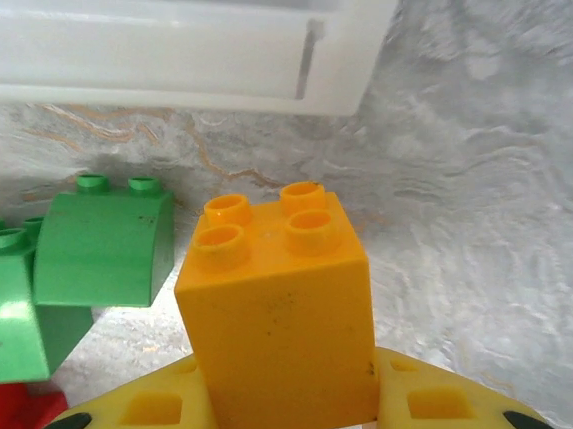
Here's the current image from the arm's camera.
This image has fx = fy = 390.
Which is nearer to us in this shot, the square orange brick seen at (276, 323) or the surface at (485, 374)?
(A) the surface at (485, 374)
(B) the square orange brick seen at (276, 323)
B
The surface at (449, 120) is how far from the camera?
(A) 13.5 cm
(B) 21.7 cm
A
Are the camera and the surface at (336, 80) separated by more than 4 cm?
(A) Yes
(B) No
A
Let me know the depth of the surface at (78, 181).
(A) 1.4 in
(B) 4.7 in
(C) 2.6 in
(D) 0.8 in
B
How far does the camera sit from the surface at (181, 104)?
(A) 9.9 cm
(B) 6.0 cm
A
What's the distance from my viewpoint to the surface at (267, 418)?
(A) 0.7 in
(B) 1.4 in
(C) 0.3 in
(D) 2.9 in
D
